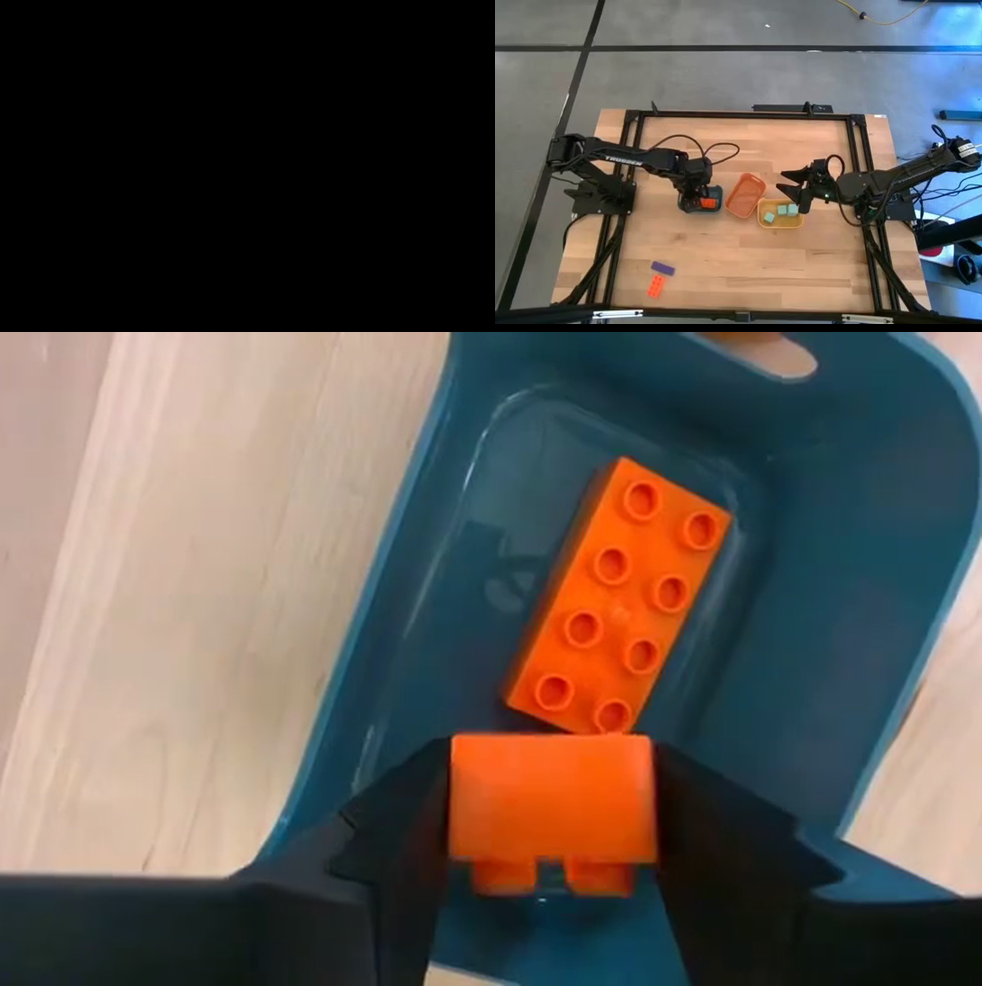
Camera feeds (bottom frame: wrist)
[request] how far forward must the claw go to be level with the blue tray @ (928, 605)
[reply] Approximately 13 mm
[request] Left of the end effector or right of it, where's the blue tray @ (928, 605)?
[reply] Right
